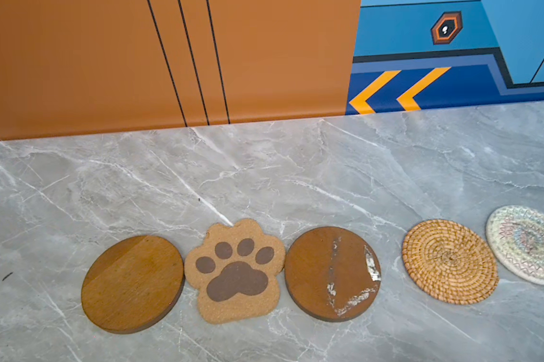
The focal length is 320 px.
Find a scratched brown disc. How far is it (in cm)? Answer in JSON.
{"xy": [333, 262], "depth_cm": 36.9}
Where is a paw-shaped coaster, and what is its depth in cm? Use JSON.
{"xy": [234, 266], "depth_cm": 37.2}
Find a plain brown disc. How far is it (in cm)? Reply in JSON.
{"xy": [136, 278], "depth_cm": 36.0}
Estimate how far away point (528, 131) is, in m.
0.511
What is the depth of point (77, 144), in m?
0.499
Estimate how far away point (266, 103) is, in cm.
53.5
